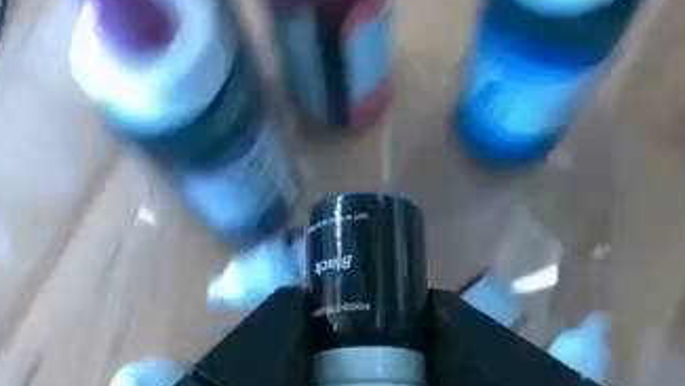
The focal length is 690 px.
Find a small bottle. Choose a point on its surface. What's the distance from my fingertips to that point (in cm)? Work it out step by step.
Where the fingertips would meet: pixel (376, 325), depth ≈ 11.0 cm
Small bottle: pixel (161, 62), depth ≈ 12.6 cm
Ahead = object depth − fingertip depth = 12.6 − 11.0 = 1.6 cm
Right of the fingertips ≈ -3.8 cm
Down from the fingertips ≈ -4.6 cm
Straight-line distance = √(ahead² + right² + down²) = √(1.6² + (-3.8)² + (-4.6)²) = 6.2 cm
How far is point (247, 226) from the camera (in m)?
0.194
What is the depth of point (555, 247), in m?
0.207
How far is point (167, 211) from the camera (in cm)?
22.5
